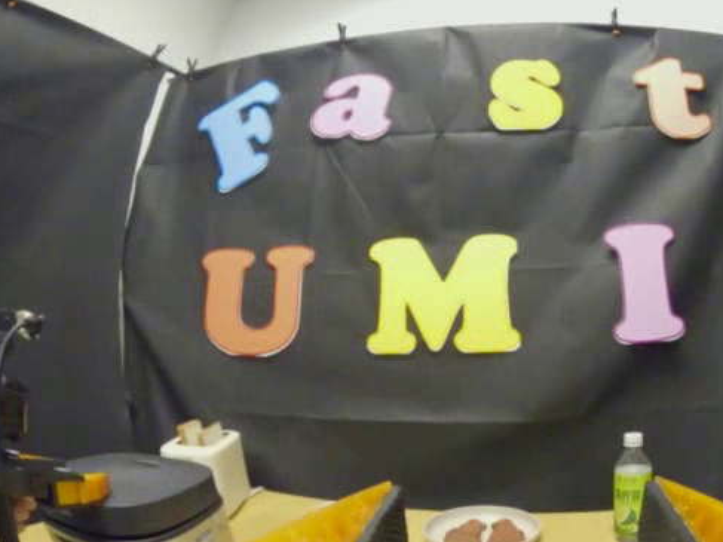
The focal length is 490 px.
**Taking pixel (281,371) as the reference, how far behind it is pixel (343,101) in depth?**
Roughly 0.19 m.

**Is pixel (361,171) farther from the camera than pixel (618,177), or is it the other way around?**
Pixel (361,171) is the farther one.

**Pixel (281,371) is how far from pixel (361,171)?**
The distance is about 0.63 m.

